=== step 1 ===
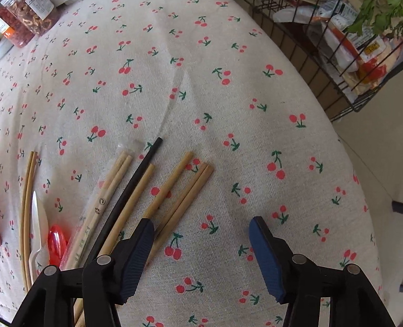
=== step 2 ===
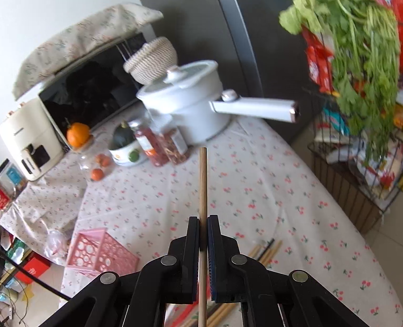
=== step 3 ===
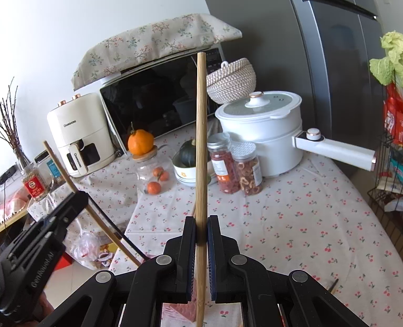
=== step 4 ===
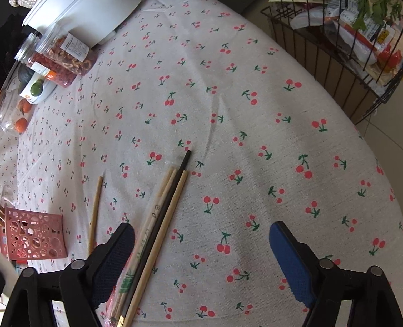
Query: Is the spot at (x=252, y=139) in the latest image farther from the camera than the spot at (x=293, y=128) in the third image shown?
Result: No
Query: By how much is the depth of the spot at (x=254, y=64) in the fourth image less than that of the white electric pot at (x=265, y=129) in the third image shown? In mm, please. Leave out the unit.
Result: 242
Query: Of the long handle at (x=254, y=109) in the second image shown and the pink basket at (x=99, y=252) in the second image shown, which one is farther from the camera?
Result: long handle
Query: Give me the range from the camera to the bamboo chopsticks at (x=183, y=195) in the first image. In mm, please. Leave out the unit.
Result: 123
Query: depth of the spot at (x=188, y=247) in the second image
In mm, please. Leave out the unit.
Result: 86
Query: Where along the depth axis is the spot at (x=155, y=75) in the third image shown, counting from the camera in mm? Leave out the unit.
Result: 597
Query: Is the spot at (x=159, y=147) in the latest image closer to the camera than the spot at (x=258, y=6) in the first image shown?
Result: Yes
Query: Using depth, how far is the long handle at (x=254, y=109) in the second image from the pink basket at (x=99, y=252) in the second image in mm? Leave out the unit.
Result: 392
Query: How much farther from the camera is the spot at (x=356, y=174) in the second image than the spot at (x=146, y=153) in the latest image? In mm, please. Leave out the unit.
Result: 174
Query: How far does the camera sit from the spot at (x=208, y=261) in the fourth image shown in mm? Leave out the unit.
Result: 145
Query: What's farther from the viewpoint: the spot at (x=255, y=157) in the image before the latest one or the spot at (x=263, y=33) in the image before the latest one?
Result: spot at (x=263, y=33) in the image before the latest one
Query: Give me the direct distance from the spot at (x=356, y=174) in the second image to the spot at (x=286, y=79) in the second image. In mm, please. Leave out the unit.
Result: 486
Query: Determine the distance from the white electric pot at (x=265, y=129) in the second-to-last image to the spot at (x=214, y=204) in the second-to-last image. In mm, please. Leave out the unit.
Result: 220
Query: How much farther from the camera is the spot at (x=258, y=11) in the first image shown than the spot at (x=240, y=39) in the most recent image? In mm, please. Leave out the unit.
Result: 92
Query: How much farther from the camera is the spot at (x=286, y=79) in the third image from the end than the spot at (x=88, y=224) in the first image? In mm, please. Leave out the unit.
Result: 561
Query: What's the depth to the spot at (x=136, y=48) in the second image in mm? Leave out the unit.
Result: 607
